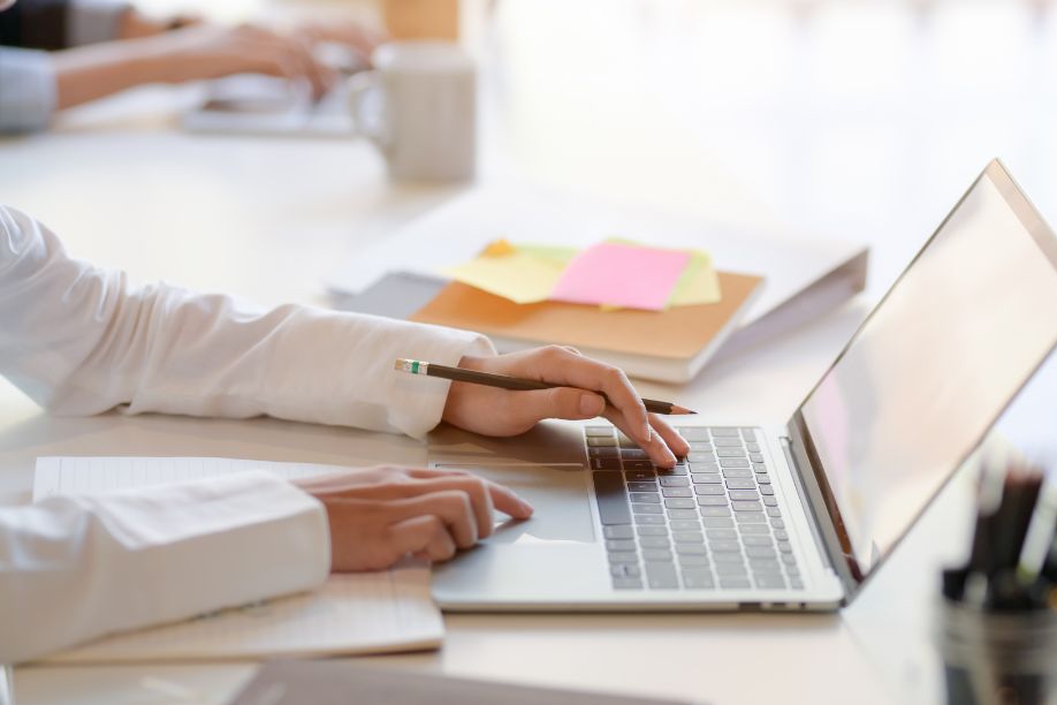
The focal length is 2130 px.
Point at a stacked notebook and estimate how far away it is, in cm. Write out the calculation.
Position in the image: (592, 327)
Edge pixels: (337, 271), (861, 289)
Size in pixels = √((861 − 337)² + (289 − 271)²) = 524 px
Actual size ≈ 32.5 cm
Depth = focal length × actual size / size in pixels = 2130 × 32.5 / 524 = 132.1 cm
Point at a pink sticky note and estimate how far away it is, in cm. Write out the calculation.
Position in the image: (622, 277)
Edge pixels: (556, 282), (683, 272)
Size in pixels = √((683 − 556)² + (282 − 272)²) = 127 px
Actual size ≈ 7.7 cm
Depth = focal length × actual size / size in pixels = 2130 × 7.7 / 127 = 129.1 cm
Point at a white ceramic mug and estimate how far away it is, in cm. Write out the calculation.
Position in the image: (419, 110)
Edge pixels: (394, 44), (446, 181)
Size in pixels = √((446 − 394)² + (181 − 44)²) = 147 px
Actual size ≈ 11.1 cm
Depth = focal length × actual size / size in pixels = 2130 × 11.1 / 147 = 160.8 cm
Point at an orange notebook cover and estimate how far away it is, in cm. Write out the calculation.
Position in the image: (592, 321)
Edge pixels: (410, 316), (731, 321)
Size in pixels = √((731 − 410)² + (321 − 316)²) = 321 px
Actual size ≈ 18.8 cm
Depth = focal length × actual size / size in pixels = 2130 × 18.8 / 321 = 124.7 cm
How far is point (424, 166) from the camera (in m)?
1.629
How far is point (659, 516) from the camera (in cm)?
104.3
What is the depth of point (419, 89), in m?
1.580
